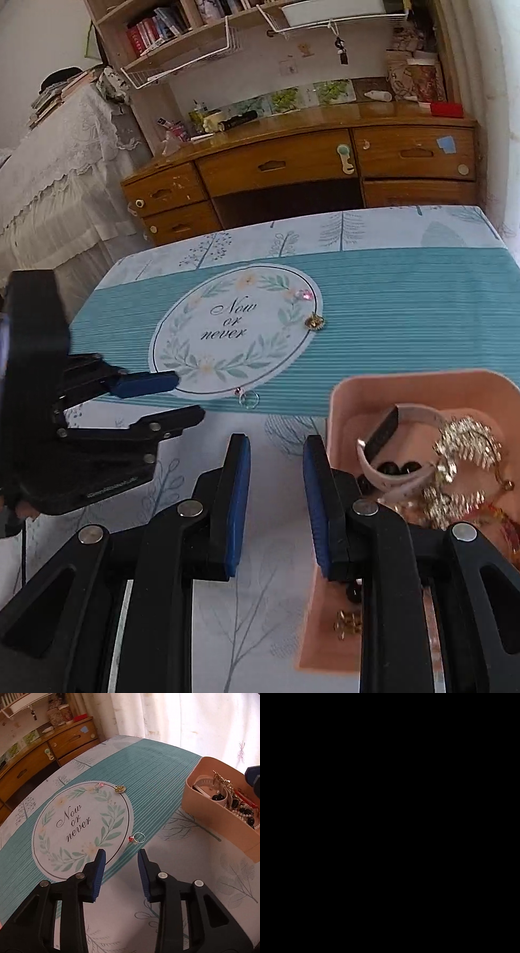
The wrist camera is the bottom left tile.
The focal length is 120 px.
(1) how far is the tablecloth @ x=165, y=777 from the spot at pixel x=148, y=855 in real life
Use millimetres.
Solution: 155 millimetres
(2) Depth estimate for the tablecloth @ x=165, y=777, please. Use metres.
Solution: 0.22 metres
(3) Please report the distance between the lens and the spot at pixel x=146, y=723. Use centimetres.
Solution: 39 centimetres
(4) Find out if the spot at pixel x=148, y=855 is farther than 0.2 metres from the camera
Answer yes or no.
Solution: No
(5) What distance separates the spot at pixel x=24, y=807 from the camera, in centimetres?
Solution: 25 centimetres
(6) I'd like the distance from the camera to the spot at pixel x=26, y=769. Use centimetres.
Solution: 51 centimetres
